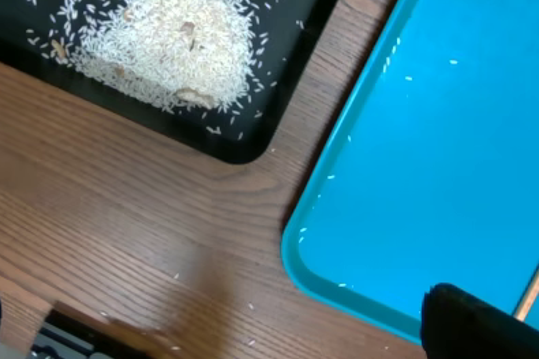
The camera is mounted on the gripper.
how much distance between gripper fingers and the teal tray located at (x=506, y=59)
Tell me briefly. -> Distance from the fingertips to the teal tray: 33.9 cm.
